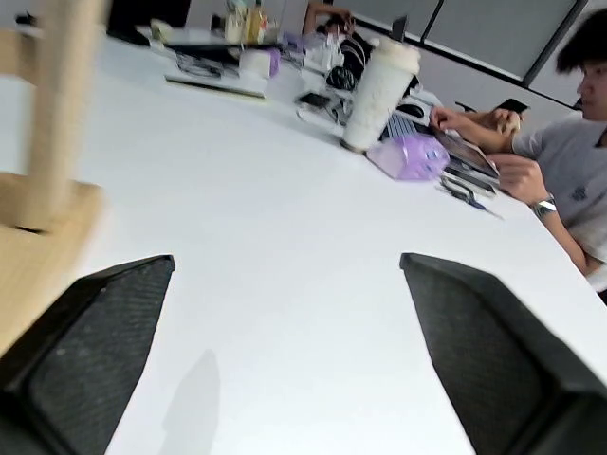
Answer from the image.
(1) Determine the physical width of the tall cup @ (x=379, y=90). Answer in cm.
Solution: 7.8 centimetres.
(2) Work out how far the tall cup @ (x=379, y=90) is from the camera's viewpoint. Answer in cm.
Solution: 48.3 centimetres.
